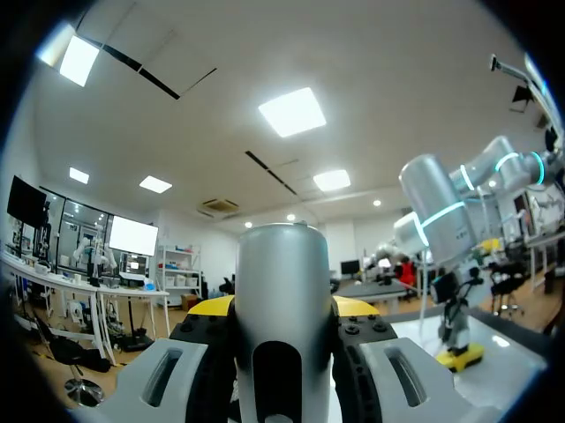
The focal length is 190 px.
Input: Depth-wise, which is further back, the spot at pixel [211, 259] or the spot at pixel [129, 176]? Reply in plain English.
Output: Out of the spot at pixel [211, 259] and the spot at pixel [129, 176], the one further from the camera is the spot at pixel [211, 259].
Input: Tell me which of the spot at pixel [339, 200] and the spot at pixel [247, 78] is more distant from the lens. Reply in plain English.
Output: Between the spot at pixel [339, 200] and the spot at pixel [247, 78], the more distant from the lens is the spot at pixel [339, 200].
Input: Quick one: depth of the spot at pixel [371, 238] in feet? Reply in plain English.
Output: The distance between the lens and the spot at pixel [371, 238] is 15.4 ft.
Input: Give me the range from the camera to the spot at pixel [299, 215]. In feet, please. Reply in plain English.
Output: The distance from the camera to the spot at pixel [299, 215] is 16.3 ft.
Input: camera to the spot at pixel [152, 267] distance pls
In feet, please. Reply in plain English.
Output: The camera depth at the spot at pixel [152, 267] is 12.2 ft.
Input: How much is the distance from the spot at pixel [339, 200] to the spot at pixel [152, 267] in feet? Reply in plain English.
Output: distance from the spot at pixel [339, 200] to the spot at pixel [152, 267] is roughly 16.2 ft
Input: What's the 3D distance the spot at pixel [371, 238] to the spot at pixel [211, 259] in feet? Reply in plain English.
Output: The actual distance between the spot at pixel [371, 238] and the spot at pixel [211, 259] is close to 14.9 ft.
